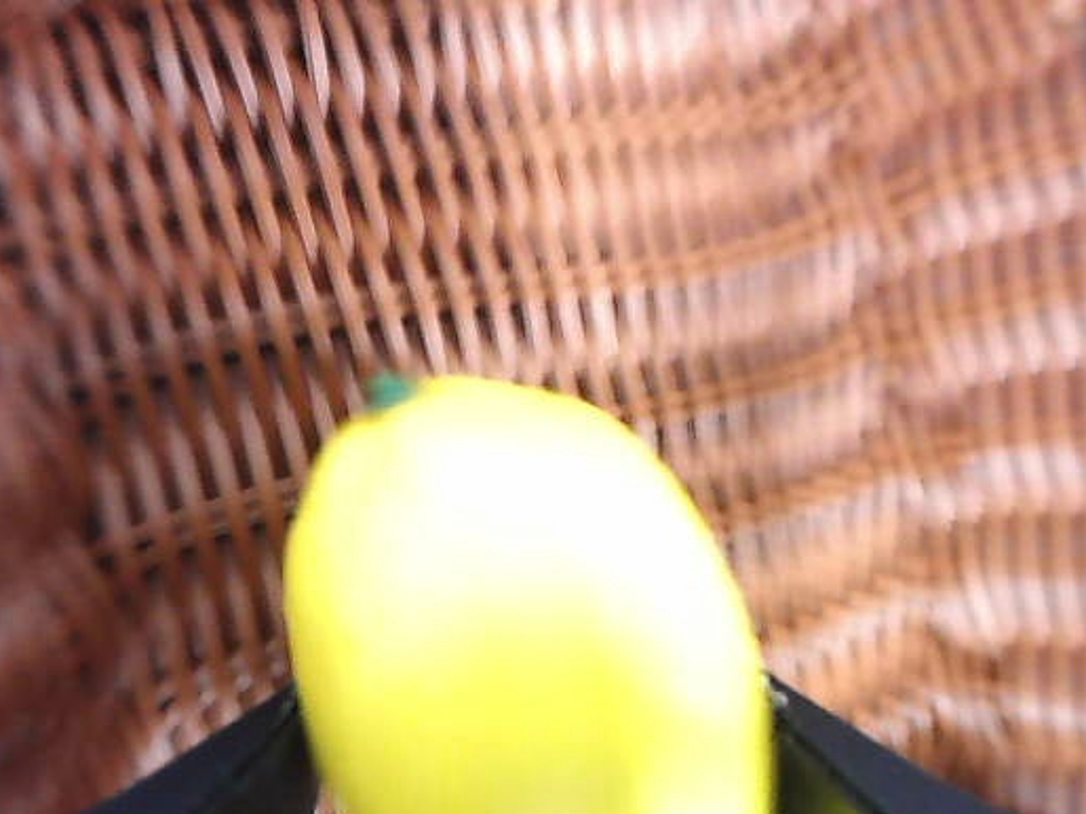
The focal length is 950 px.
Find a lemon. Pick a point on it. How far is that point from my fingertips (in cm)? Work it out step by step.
Where the fingertips would meet: pixel (542, 737), depth ≈ 12.3 cm
Lemon: pixel (530, 677), depth ≈ 9.4 cm
Forward = object depth − fingertip depth = 9.4 − 12.3 = -2.9 cm
Right of the fingertips ≈ -0.1 cm
Down from the fingertips ≈ -1.3 cm
Straight-line distance = √(forward² + right² + down²) = √((-2.9)² + (-0.1)² + (-1.3)²) = 3.2 cm
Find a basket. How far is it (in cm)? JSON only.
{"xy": [901, 317], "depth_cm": 16.3}
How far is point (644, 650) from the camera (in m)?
0.095
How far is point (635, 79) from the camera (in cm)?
15.5
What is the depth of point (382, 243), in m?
0.147
